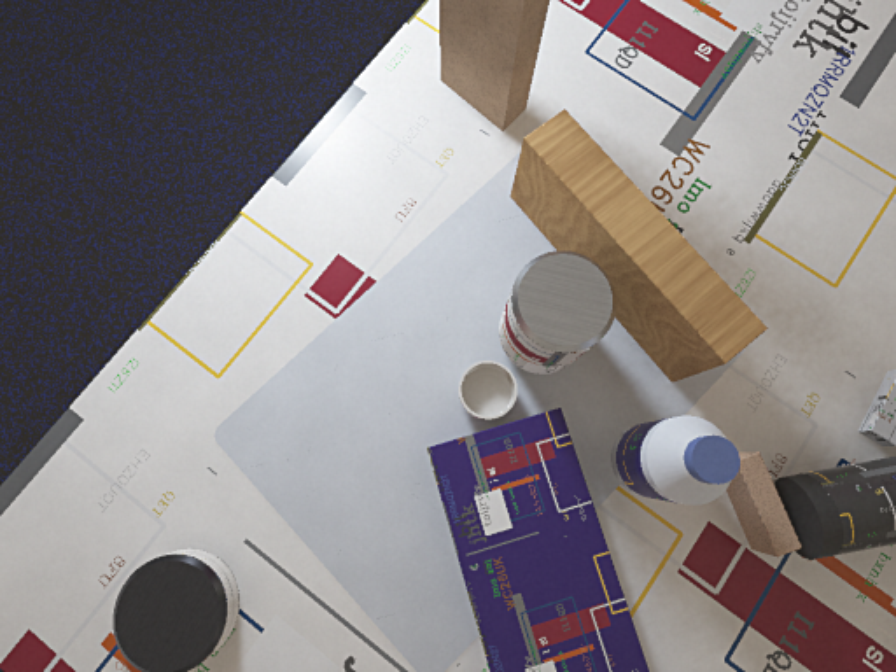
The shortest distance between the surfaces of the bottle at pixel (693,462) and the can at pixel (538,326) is 0.071 m.
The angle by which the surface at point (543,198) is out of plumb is 0 deg.
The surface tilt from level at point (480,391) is 0 deg.
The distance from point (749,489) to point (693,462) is 0.120 m.
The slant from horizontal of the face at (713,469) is 1 deg.
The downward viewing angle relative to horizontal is 78 deg.
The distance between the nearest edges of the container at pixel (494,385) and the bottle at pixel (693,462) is 0.091 m.
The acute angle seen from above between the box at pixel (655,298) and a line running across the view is 52 deg.
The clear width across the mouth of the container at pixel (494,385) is 0.044 m.
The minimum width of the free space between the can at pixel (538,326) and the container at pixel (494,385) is 0.011 m.
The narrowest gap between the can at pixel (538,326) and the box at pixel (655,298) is 0.024 m.
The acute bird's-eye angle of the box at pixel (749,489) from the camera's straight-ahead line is 19 deg.
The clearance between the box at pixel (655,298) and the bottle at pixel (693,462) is 0.040 m.
